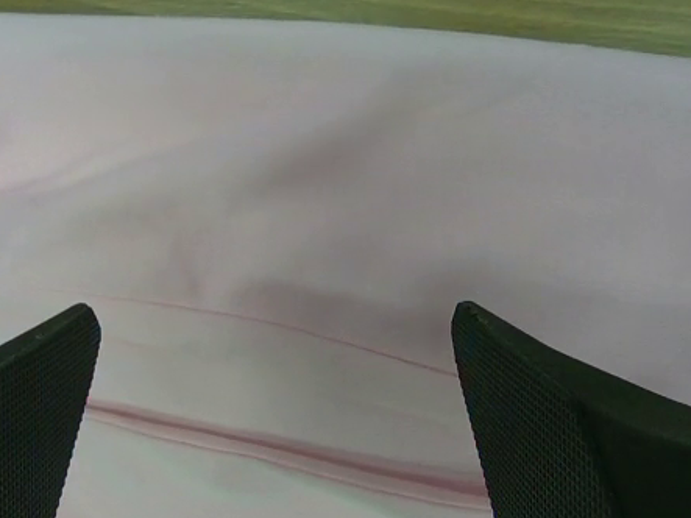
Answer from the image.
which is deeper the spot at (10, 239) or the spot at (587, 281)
The spot at (10, 239)
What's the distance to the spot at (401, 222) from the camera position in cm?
19.5 cm
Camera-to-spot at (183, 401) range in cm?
22.7 cm
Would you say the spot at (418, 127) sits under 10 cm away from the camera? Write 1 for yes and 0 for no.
0
